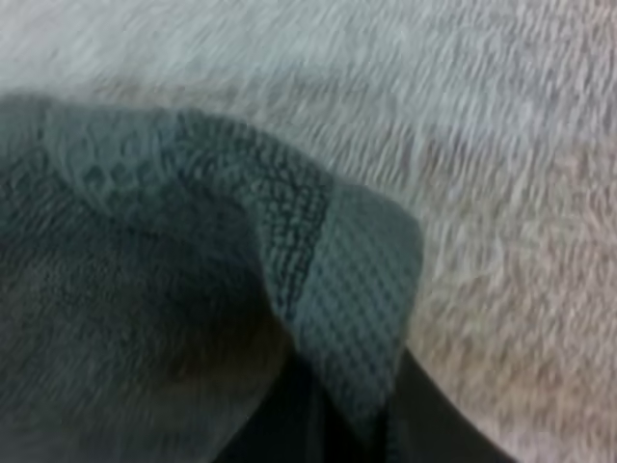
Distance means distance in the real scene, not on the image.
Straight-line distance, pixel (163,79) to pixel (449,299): 101mm.
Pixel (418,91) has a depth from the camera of 155mm.
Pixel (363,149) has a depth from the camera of 159mm.
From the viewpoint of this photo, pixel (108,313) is 163mm away.
